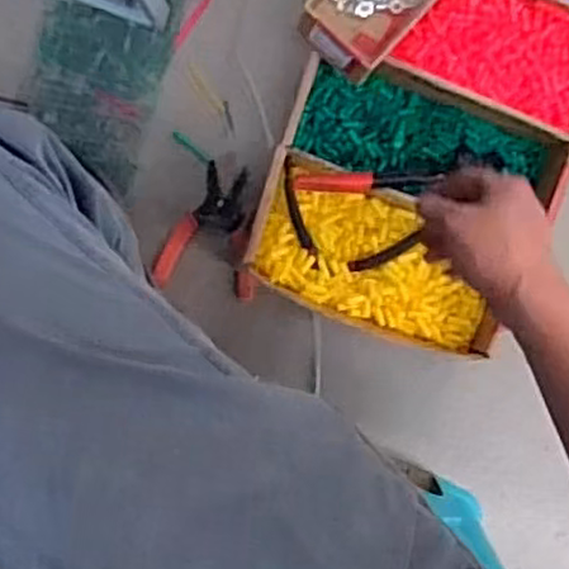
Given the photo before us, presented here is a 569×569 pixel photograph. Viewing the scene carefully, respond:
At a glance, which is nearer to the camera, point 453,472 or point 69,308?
point 69,308

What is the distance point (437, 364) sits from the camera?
3.147ft

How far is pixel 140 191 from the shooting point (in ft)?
3.057

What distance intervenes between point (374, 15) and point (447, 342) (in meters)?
0.345

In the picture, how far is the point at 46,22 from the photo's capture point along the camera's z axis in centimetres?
91.2

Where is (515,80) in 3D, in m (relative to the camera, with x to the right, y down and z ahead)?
(0.242, -0.213, 0.874)

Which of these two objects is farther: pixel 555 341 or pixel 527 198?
pixel 527 198

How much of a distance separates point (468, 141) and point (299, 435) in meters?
0.595

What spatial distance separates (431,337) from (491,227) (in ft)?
1.246

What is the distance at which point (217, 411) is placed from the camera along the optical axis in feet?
1.254

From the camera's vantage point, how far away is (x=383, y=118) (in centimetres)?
90.7

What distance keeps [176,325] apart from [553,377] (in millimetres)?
224

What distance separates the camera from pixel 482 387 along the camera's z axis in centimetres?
94.8

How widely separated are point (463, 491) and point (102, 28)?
667mm

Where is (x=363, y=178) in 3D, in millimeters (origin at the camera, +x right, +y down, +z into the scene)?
(78, -104, 820)

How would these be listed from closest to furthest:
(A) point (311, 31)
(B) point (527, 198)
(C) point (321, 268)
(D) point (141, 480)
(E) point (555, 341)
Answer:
(D) point (141, 480)
(E) point (555, 341)
(B) point (527, 198)
(A) point (311, 31)
(C) point (321, 268)

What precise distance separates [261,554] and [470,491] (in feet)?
2.126

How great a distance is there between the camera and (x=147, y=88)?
0.940 meters

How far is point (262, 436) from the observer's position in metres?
0.386

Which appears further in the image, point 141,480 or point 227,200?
point 227,200

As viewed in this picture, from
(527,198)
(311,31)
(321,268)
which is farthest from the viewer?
(321,268)

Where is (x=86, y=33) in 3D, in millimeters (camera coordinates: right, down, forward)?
(-215, -272, 922)

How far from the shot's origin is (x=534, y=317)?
48.7 centimetres
